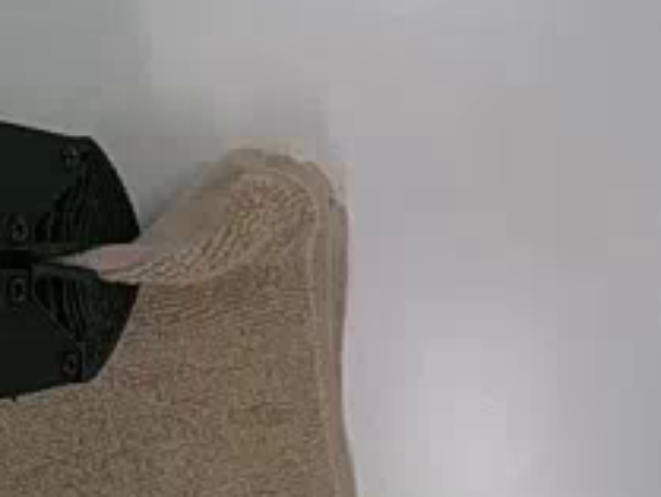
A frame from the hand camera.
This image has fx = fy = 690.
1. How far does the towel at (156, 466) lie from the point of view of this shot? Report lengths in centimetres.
23.8 cm
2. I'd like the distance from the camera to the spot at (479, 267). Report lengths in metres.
0.289 m
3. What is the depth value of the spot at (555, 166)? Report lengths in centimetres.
29.7 cm
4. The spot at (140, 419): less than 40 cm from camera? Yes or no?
yes
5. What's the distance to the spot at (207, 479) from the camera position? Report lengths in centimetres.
24.7 cm
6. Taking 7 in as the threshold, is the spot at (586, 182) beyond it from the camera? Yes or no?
yes
